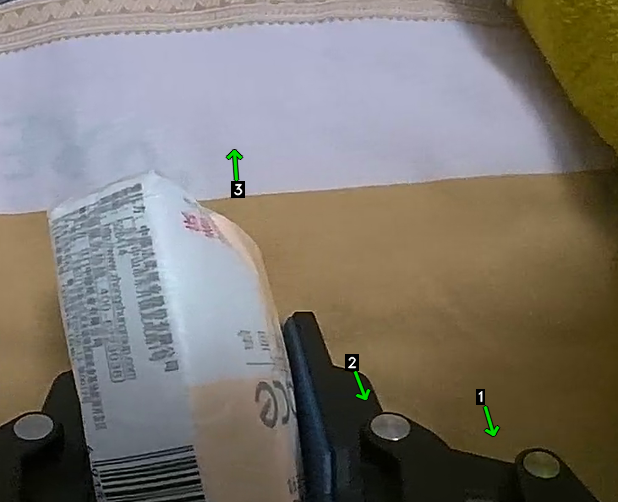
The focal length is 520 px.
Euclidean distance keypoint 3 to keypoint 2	6.7 centimetres
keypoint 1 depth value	11.7 centimetres
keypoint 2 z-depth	9.4 centimetres
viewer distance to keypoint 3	12.6 centimetres
